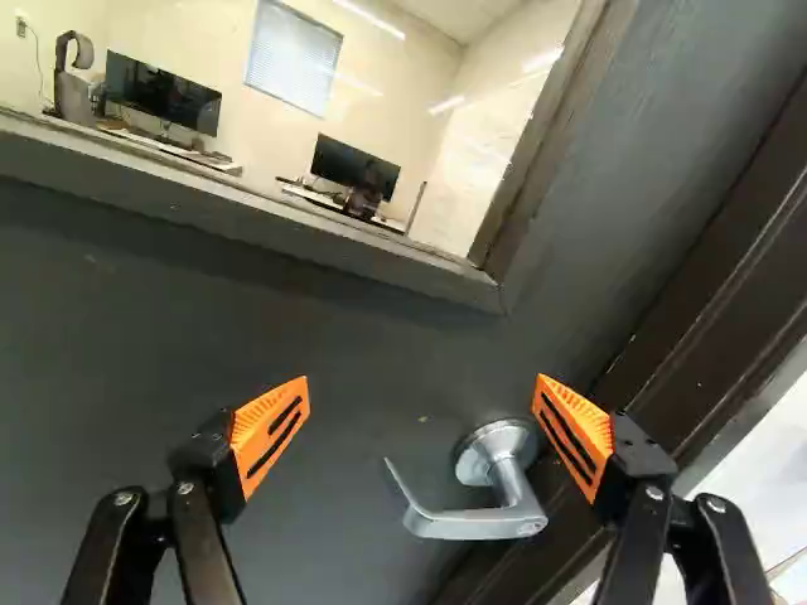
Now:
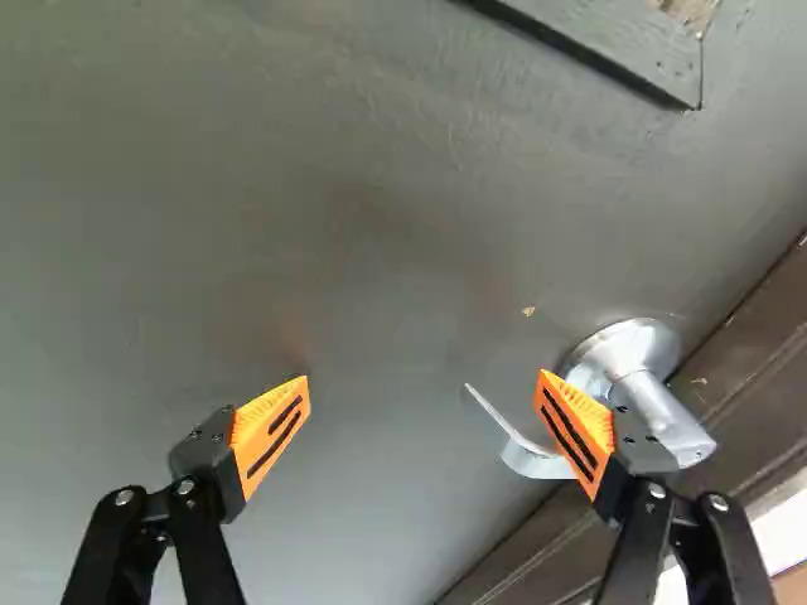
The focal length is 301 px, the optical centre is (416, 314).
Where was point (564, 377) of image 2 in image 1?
[456, 462]
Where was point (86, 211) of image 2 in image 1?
[113, 376]
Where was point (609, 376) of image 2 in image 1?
[489, 459]
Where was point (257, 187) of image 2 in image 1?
[232, 360]
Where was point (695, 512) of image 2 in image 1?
on the gripper
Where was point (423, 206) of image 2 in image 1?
[342, 364]
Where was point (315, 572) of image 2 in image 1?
out of view
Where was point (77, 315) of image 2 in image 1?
[89, 437]
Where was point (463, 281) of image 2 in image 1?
[373, 403]
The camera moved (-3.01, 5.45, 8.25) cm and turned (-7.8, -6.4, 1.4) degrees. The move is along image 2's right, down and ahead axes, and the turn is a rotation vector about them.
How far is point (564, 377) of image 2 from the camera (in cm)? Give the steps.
In image 1: (456, 462)
Lens distortion: small
Without the rotation = (456, 462) rotated by (7.8, 6.4, -1.4) degrees = (491, 415)
Shift in x = 491 − 564 = -73 px
Pixels from centre = 491 − 416 = 75 px
Depth = (focal length × move right − pixels from centre × move ahead) / shift = (301 × (-3.01) − 75 × 8.25) / (-73) = (-906.01 − 618.75) / (-73) = -1524.76 / (-73) = 20.9 cm
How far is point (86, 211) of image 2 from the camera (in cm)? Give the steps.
In image 1: (113, 376)
Lens distortion: too large to triangulate
Estimated depth ≈ 11.0 cm
